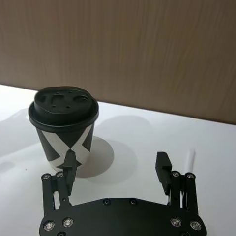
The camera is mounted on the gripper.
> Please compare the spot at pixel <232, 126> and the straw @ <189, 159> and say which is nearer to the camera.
The straw @ <189, 159>, it seems.
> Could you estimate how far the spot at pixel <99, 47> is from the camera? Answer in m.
It's roughly 0.358 metres from the lens.
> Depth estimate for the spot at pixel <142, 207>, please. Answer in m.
About 0.111 metres.
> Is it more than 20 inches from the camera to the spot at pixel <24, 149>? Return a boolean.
false
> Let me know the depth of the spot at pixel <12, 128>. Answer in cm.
The depth is 33.1 centimetres.
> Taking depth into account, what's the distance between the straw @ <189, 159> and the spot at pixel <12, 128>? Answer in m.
About 0.308 metres apart.
